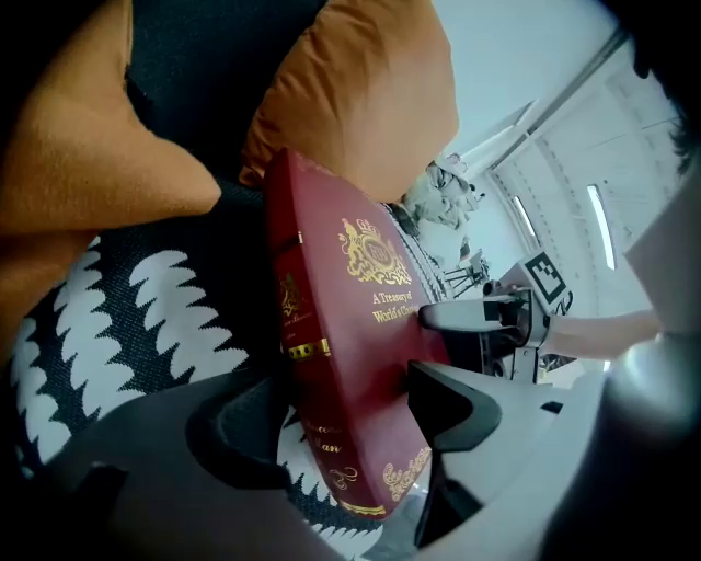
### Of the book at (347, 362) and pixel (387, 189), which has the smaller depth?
Closer: the book at (347, 362)

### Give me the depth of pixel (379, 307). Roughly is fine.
It's about 0.11 m away.

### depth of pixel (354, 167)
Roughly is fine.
Looks like 0.25 m.

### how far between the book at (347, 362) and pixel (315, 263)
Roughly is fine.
0.06 m

